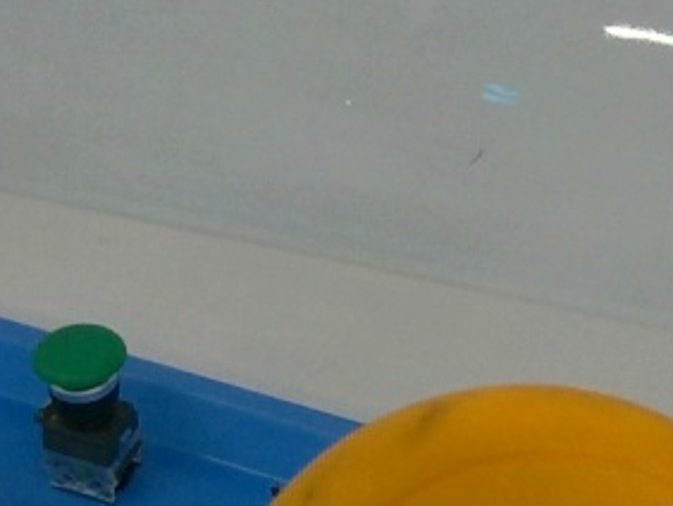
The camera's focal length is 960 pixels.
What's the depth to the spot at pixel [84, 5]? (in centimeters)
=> 61.3 cm
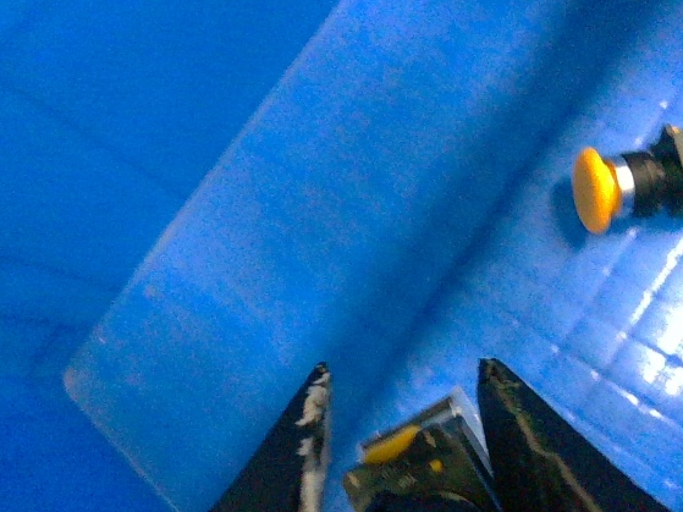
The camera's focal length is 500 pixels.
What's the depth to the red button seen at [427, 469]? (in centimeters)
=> 9.7 cm
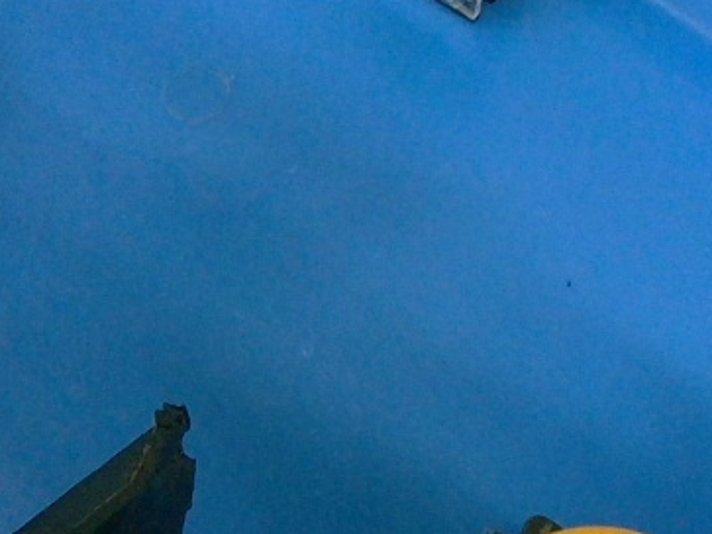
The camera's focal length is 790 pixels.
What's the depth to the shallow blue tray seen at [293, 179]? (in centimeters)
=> 19.0 cm
